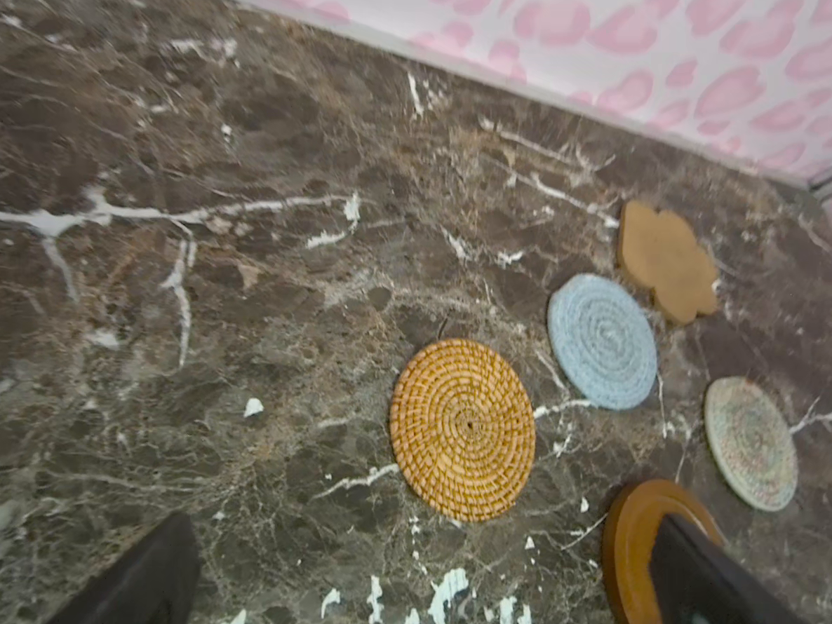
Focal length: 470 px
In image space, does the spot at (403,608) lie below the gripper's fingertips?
Yes.
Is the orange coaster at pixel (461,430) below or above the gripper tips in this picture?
Above.
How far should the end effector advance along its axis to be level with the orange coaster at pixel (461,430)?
Roughly 16.6 cm.
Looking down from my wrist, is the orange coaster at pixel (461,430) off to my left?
No.
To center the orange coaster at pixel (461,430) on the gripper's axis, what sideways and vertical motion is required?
Right: 2.9 cm, down: 13.4 cm.
